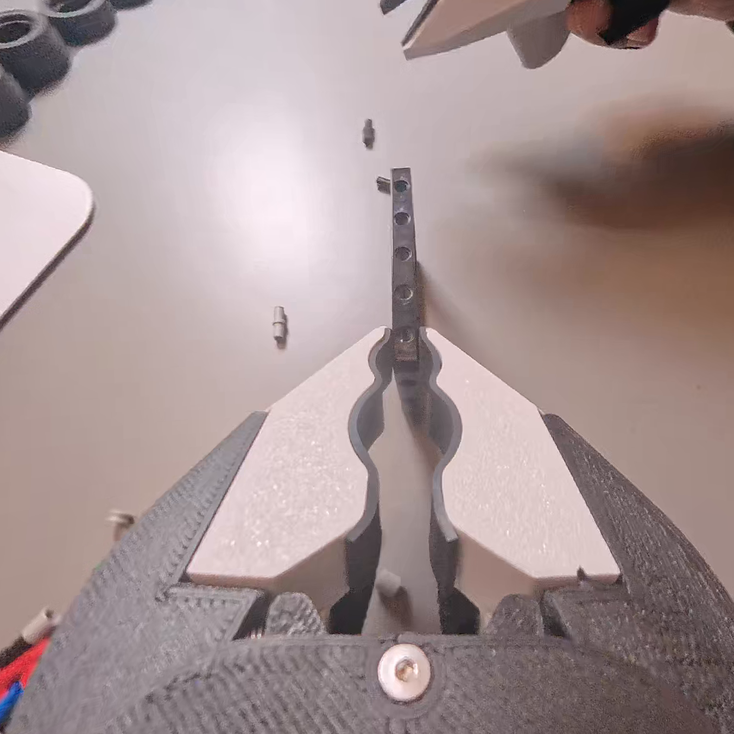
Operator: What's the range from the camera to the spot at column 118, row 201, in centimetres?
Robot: 25.1 centimetres
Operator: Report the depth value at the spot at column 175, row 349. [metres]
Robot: 0.209 metres
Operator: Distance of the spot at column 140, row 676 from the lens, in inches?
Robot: 2.2 inches
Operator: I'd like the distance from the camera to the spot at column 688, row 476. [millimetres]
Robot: 165 millimetres
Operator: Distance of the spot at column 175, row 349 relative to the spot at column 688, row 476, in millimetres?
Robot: 227 millimetres
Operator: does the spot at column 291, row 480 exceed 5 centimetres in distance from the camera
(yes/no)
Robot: Yes
